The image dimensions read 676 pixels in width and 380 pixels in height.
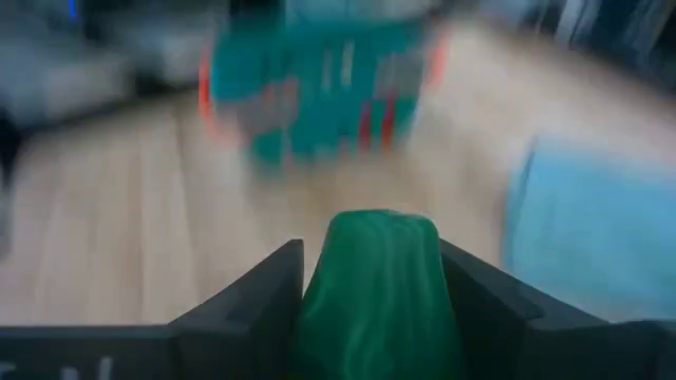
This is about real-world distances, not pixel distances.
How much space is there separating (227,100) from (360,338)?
26.5 cm

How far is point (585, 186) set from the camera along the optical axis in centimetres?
29.6

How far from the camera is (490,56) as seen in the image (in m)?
0.48

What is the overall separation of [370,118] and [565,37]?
341mm

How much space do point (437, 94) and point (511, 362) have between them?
40.9 centimetres

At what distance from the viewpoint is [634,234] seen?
259 millimetres

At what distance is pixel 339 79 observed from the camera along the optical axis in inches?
12.23

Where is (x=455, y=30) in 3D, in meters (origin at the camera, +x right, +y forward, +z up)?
(0.193, 0.542, 0.259)

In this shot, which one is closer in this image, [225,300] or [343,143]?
[225,300]

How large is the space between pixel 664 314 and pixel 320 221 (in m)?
0.25

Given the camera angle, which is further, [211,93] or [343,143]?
[343,143]

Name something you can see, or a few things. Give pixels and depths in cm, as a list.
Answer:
- teal tupperware [317, 90]: 31.1 cm

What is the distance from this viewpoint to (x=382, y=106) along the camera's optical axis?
34.2 centimetres

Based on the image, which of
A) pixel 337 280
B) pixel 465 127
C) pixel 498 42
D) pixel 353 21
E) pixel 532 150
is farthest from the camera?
pixel 498 42

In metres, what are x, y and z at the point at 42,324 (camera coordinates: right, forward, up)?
(-0.236, 0.274, -0.107)

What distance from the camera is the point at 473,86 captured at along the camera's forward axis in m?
0.43

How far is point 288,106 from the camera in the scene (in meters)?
0.31

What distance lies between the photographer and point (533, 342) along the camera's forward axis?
58 millimetres
